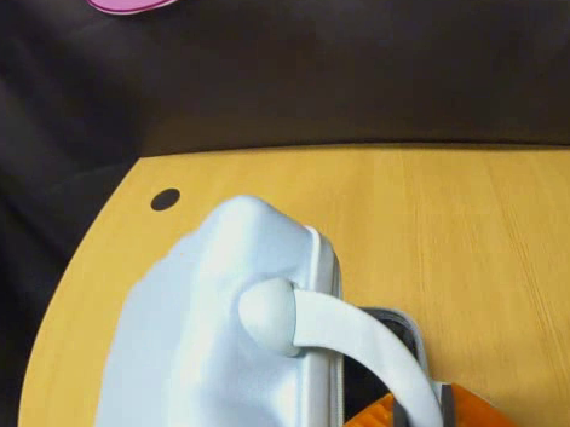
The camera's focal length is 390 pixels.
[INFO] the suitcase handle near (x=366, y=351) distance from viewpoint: 12.8 cm
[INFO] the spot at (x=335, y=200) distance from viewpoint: 57.4 cm
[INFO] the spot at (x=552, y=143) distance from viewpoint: 56.0 cm
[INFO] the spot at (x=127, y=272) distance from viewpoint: 56.2 cm
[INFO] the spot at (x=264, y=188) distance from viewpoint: 63.1 cm
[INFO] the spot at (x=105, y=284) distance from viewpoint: 55.5 cm
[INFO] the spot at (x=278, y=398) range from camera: 14.2 cm
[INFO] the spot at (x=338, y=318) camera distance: 13.9 cm
